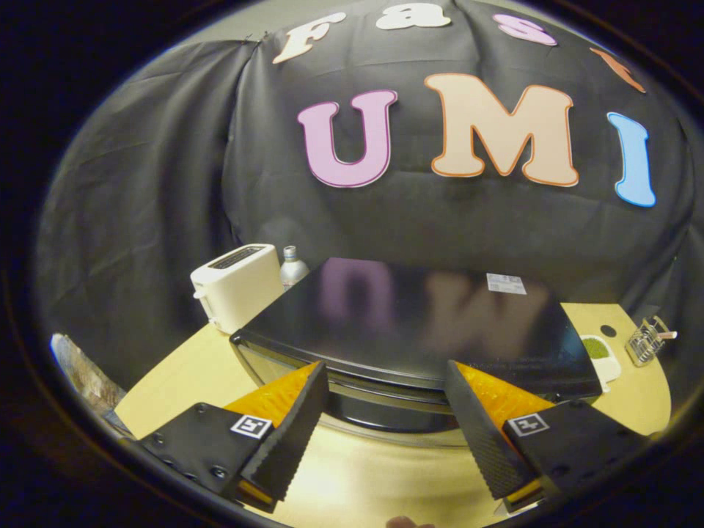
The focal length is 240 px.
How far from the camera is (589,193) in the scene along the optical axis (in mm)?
332

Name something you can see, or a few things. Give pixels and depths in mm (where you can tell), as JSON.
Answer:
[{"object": "glossy black box-shaped toaster oven", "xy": [418, 323], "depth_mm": 205}, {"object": "pale yellow table", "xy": [175, 382]}]

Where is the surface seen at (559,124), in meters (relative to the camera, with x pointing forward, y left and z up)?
(0.293, -0.443, 0.387)

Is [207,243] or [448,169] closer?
[448,169]

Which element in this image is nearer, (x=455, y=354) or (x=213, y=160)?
(x=455, y=354)

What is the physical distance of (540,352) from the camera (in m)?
0.139

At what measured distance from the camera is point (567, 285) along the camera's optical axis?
44.8 cm

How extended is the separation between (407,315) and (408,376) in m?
0.078

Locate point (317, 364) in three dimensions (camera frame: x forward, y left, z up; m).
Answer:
(0.138, 0.024, -0.072)

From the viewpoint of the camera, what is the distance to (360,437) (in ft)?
0.788

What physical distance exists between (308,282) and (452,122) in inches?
19.52

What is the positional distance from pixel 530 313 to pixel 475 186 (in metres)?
0.409

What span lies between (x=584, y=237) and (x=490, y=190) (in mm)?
289

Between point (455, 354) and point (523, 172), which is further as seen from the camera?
point (523, 172)

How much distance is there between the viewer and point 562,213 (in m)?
0.393

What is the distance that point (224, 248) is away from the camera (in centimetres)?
82.9

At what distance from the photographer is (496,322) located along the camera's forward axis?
0.613 feet

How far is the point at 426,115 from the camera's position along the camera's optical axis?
17.31 inches
